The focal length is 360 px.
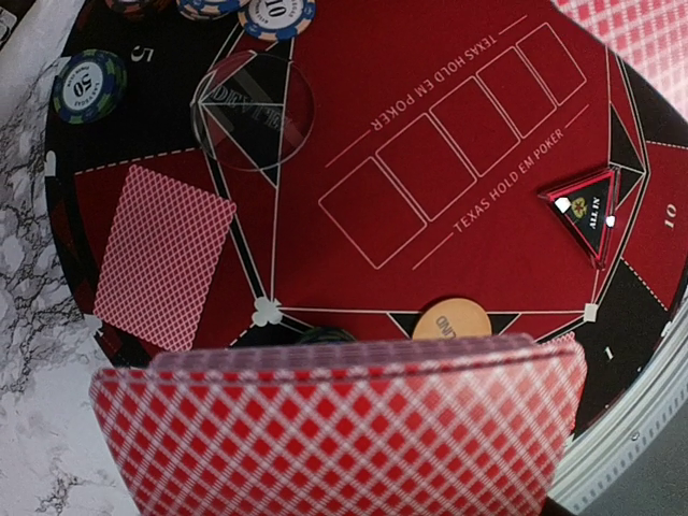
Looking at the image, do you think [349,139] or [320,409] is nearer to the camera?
[320,409]

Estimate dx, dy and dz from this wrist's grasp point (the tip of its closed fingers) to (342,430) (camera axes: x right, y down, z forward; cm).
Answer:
(-0.2, -3.5, -5.6)

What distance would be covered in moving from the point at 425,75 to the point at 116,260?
190 mm

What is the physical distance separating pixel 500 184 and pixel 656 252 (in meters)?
0.156

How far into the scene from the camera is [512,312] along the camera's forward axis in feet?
0.653

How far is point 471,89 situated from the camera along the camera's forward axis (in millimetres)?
173

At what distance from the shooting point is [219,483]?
0.125 ft

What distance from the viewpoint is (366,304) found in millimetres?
187

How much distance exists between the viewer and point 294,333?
0.609ft

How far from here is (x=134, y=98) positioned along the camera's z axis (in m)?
0.153

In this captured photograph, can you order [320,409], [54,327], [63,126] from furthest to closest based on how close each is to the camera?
[54,327] > [63,126] > [320,409]

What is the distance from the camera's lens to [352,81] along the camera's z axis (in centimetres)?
16.6

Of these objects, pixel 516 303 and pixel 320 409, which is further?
pixel 516 303

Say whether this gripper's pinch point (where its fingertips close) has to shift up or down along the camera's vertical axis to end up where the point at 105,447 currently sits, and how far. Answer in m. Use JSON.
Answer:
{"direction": "down", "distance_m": 0.071}

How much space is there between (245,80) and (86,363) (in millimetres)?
188

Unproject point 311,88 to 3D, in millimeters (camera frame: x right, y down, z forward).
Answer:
(-19, -87, 164)

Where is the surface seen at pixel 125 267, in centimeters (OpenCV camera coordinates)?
(-12.0, 0.1, 16.8)

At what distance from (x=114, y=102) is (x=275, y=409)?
0.611ft

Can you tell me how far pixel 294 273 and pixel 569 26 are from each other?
23.4 cm

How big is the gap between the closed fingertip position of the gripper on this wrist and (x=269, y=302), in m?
0.104

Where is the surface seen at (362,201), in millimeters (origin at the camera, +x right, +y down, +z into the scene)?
(6, -32, 178)

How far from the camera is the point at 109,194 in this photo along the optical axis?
0.161 m

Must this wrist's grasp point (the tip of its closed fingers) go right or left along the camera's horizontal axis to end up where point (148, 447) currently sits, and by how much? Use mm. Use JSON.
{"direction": "left", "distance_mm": 26}

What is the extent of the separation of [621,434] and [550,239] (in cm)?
22.0

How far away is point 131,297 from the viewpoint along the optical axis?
0.171 m

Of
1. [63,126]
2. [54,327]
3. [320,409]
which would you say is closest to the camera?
[320,409]
